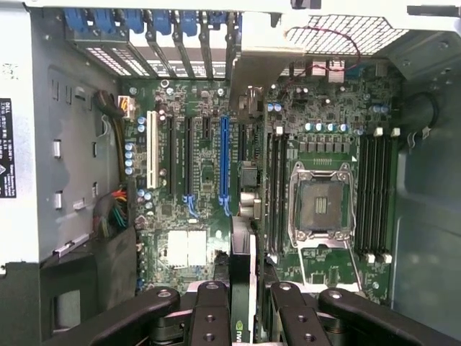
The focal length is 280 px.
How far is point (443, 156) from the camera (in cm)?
26.7
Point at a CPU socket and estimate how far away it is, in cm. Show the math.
Position in the image: (320, 201)
Opposite edges: (321, 171), (321, 244)
Span in the image = 244 − 171 = 73 px
Real span ≈ 8.5 cm
Depth = focal length × real span / span in the image = 280 × 8.5 / 73 = 32.6 cm
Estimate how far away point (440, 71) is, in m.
0.246
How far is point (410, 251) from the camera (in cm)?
31.3
